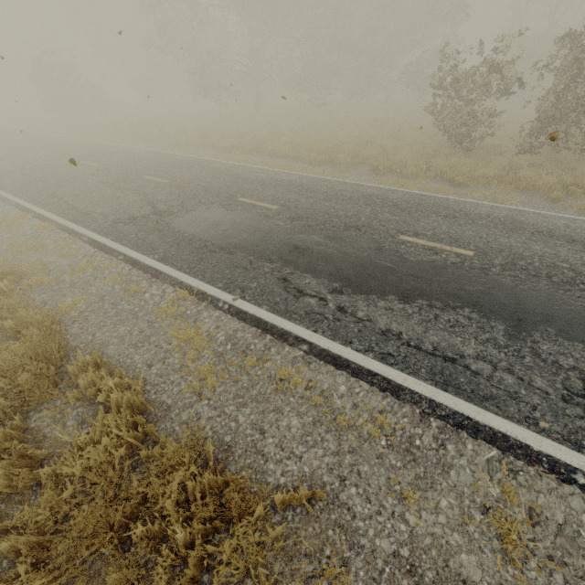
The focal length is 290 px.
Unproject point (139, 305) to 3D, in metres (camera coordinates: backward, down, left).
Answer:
(-5.40, 0.24, 2.83)

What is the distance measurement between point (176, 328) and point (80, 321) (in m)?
1.81

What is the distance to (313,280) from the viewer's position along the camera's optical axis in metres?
5.48

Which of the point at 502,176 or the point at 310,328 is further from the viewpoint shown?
the point at 502,176

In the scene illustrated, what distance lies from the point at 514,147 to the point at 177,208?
15686 millimetres

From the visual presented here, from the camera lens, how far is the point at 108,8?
3167 centimetres

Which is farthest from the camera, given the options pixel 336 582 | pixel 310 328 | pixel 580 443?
pixel 310 328

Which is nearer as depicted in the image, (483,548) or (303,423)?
(483,548)

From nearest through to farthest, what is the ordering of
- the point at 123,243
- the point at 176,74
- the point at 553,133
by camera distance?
the point at 553,133 < the point at 123,243 < the point at 176,74

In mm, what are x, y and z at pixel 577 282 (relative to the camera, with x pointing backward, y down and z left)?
(-5055, -166, -4920)

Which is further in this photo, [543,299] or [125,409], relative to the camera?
[543,299]

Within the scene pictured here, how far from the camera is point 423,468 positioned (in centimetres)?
307

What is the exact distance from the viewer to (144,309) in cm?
531

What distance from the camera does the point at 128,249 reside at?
6.84 meters

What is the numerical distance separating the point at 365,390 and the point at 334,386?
399 mm

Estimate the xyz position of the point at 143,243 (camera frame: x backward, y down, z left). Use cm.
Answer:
(-700, -117, 357)

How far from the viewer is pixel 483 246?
6.18 m

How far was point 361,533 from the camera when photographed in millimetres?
2658

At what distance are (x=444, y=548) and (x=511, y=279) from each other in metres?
4.45

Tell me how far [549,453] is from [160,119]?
32.5 metres

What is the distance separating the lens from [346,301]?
16.3 feet
